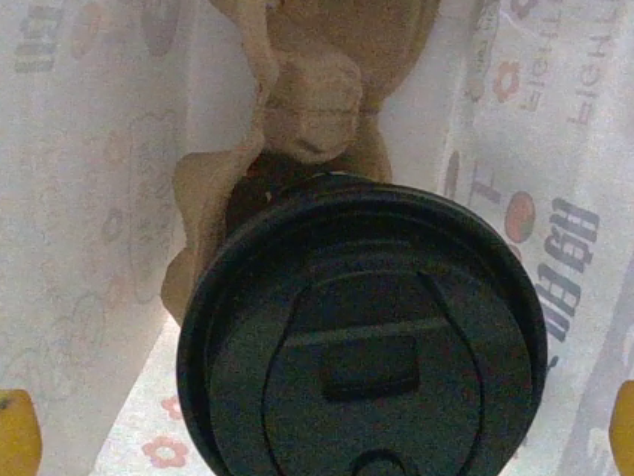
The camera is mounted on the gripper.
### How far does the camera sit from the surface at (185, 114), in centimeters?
That's 23.2 centimeters.

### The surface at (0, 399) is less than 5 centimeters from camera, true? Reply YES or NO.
NO.

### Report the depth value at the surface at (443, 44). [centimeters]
Depth: 23.0 centimeters.

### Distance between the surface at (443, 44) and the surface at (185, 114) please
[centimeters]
roughly 10.8 centimeters

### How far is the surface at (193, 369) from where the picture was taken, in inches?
That's 4.8 inches.

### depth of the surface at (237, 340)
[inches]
Maybe 4.3 inches.

